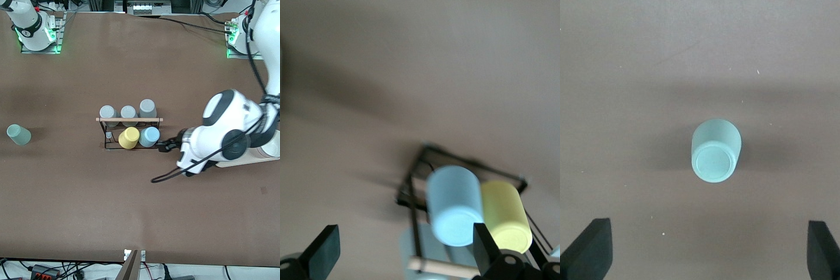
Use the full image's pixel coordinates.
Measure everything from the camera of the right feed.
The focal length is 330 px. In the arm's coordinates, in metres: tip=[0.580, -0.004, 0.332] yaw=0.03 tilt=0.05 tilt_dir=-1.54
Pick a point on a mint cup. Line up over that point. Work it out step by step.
Mint cup: pixel (714, 151)
Spot straight below the gripper: (725, 109)
Offset right in the image ≈ -0.013 m
Offset up in the image ≈ -0.038 m
Image right, in the arm's axes = (cos(yaw), sin(yaw)) = (cos(0.03), sin(0.03)) = (1.000, 0.030)
Image up, in the arm's axes = (-sin(yaw), cos(yaw)) = (-0.030, 1.000)
Move = offset right · image right + offset up · image up = -0.013 · (1.000, 0.030) + (-0.038) · (-0.030, 1.000) = (-0.012, -0.038) m
Goal = tip + move = (0.580, -0.004) + (-0.012, -0.038) = (0.568, -0.042) m
Length of the move = √((-0.012)² + (-0.038)²) = 0.040 m
Lined up before the move (within 0.02 m)? 0.040 ≥ 0.02, so no
